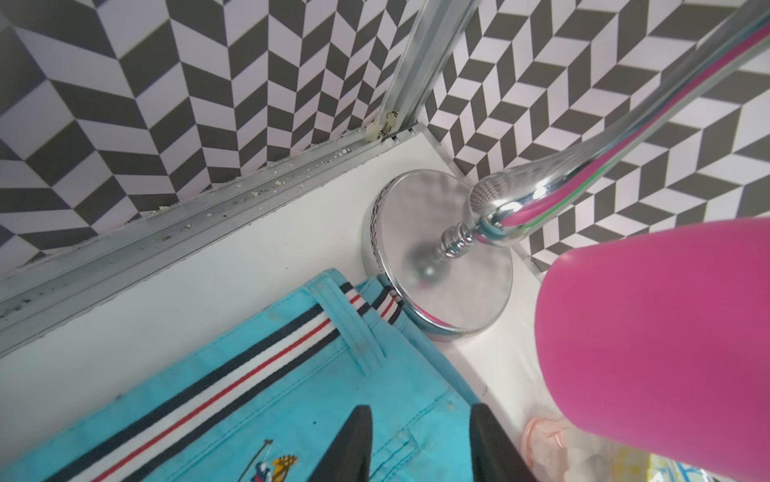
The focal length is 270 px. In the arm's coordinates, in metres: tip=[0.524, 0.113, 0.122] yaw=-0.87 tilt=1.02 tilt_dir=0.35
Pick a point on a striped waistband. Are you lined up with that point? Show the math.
Striped waistband: at (250, 354)
Going straight down, the gripper lands at: (325, 400)
Offset right in the image: about -0.049 m
Offset up in the image: about 0.024 m
Image right, in the arm's axes = (cos(yaw), sin(yaw)) = (cos(-0.87), sin(-0.87)) = (0.645, -0.764)
Image up, in the arm's axes = (-sin(yaw), cos(yaw)) = (0.764, 0.645)
Move = offset right * image right + offset up * image up = -0.049 * (0.645, -0.764) + 0.024 * (0.764, 0.645) = (-0.013, 0.053) m
Target = tip + move = (0.524, 0.113) + (-0.013, 0.053) = (0.511, 0.166) m
Distance to move = sqrt((-0.013)^2 + 0.053^2) = 0.055 m
Lined up (within 0.02 m)? 0.055 >= 0.02, so no
